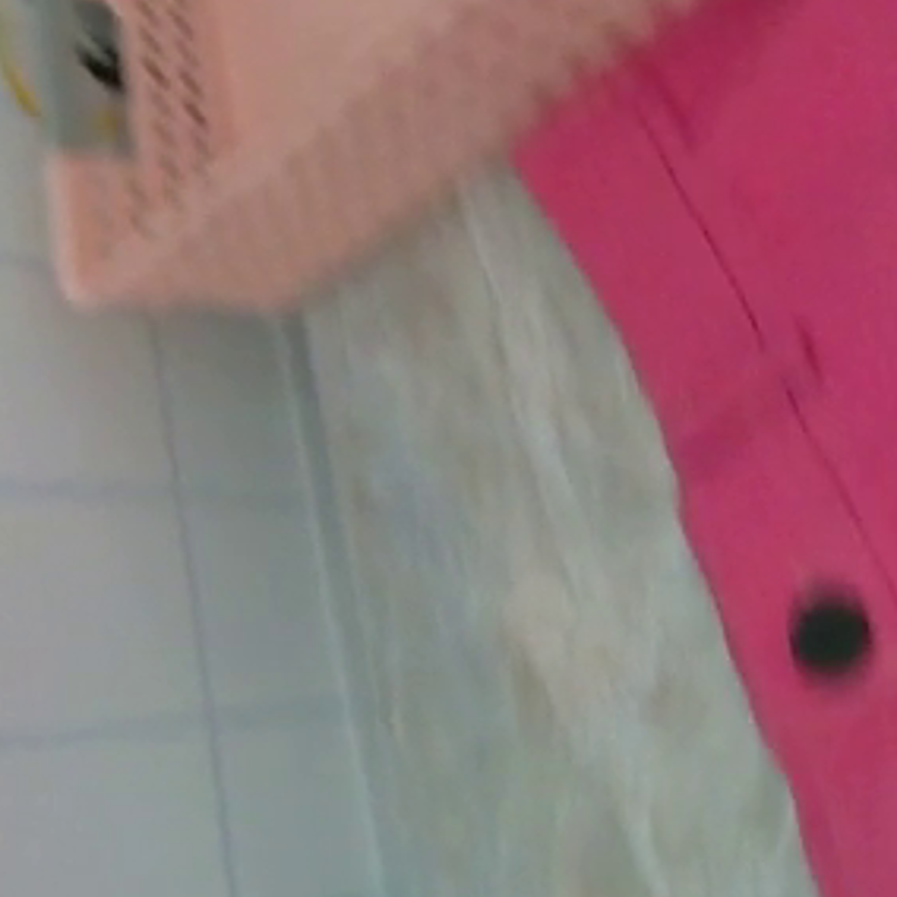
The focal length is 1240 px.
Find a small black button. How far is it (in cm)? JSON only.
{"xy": [829, 630], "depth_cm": 29.4}
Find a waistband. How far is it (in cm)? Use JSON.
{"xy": [740, 440], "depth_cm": 32.2}
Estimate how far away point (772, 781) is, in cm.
31.3
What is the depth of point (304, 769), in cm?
46.1
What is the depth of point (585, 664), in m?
0.358
